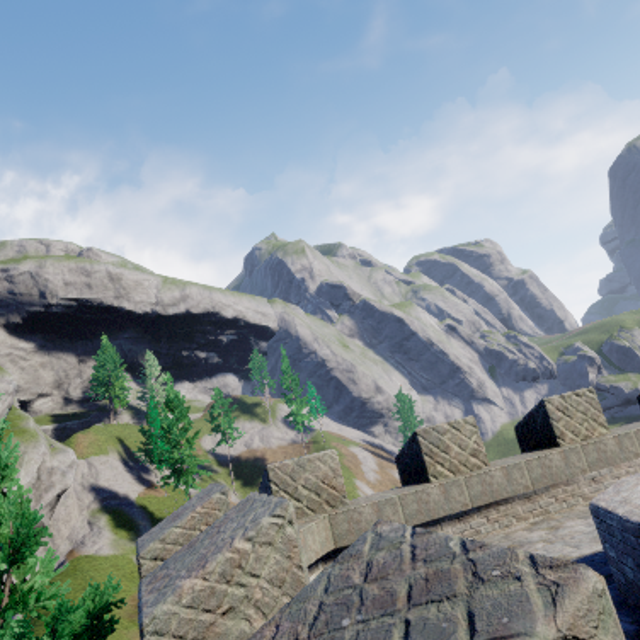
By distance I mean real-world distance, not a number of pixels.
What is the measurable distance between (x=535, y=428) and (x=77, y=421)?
2903 inches

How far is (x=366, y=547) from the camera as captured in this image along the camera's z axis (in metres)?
2.52

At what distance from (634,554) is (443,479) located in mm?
4963

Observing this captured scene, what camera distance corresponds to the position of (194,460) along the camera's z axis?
55759 millimetres

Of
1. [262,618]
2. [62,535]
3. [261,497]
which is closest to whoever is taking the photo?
[262,618]

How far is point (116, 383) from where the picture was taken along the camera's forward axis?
239 ft

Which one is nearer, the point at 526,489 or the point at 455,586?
the point at 455,586

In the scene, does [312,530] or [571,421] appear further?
[571,421]

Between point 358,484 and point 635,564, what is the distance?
69417mm

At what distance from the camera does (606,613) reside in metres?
1.49

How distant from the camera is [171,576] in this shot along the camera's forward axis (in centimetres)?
437

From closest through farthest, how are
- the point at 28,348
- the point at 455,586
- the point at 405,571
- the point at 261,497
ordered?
1. the point at 455,586
2. the point at 405,571
3. the point at 261,497
4. the point at 28,348

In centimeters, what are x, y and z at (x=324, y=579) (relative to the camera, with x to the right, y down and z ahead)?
(0, 113, 248)

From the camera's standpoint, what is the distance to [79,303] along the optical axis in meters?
75.4

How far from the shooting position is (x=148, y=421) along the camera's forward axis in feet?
223

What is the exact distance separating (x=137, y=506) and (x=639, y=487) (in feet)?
197

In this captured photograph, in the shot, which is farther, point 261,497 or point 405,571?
point 261,497

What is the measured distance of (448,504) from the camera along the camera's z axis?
1030cm

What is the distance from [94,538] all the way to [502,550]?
193ft

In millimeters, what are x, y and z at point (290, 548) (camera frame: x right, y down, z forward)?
(-252, 1695, 4176)

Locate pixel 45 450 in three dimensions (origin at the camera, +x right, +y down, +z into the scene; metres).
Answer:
(-26.94, 12.68, 51.28)

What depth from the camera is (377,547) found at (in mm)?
2451

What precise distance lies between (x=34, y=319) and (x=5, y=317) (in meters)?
4.02
